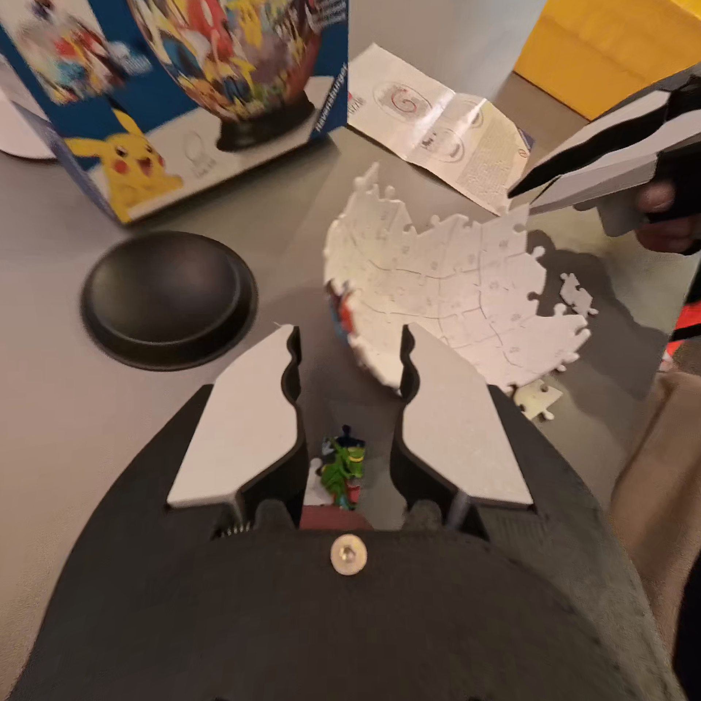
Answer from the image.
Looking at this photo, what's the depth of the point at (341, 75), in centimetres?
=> 21.5 centimetres.
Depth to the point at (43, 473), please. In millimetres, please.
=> Depth: 130 millimetres.
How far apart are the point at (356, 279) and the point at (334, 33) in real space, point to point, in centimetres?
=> About 17.3 centimetres, straight-line.
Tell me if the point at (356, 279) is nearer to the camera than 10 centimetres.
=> nope
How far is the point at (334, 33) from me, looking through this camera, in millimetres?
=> Close to 194 millimetres.
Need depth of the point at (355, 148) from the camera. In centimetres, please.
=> 25.7 centimetres, roughly.
